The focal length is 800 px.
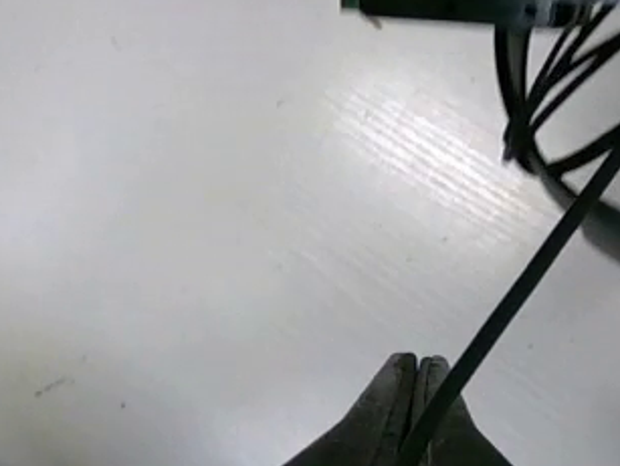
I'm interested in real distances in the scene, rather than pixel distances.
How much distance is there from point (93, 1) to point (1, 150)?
0.350ft

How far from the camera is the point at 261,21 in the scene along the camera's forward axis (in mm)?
448

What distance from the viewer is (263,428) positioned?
41.6 cm

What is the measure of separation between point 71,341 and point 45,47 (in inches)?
7.04

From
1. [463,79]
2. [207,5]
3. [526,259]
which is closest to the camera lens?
[526,259]

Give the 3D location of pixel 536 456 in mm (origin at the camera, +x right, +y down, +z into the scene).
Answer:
(104, 104, 352)

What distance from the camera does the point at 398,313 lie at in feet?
1.284

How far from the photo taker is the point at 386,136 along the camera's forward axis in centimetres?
40.7

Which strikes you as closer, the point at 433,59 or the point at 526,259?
the point at 526,259

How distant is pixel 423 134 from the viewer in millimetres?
398

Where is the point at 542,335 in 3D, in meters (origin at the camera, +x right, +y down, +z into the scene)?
(0.108, 0.048, 0.358)

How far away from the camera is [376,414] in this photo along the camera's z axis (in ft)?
0.357

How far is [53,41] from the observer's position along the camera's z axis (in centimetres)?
51.2

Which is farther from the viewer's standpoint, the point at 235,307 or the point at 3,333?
the point at 3,333

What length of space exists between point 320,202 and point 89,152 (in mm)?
152

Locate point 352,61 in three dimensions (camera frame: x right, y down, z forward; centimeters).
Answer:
(2.3, -8.9, 42.1)

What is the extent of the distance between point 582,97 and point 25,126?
13.06 inches

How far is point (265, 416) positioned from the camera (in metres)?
0.417

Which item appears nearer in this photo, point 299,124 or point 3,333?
point 299,124

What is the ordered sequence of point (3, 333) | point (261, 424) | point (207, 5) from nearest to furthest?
1. point (261, 424)
2. point (207, 5)
3. point (3, 333)

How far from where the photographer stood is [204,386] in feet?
1.428

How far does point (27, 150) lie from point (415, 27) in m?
0.249

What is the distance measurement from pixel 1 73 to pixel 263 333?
9.62 inches
